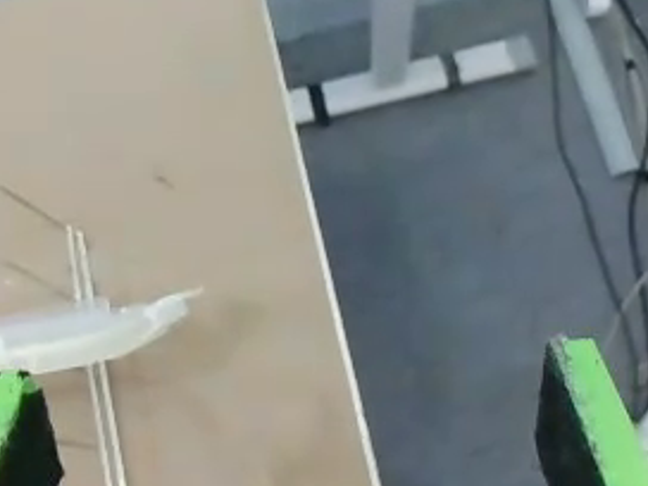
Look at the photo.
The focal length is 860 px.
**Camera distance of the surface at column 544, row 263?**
It's about 132.1cm away.

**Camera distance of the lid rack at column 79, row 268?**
It's about 43.5cm away.

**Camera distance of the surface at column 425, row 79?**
It's about 141.6cm away.

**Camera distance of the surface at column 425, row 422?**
It's about 126.5cm away.

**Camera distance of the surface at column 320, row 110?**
It's about 141.0cm away.

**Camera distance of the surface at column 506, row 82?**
It's about 141.3cm away.

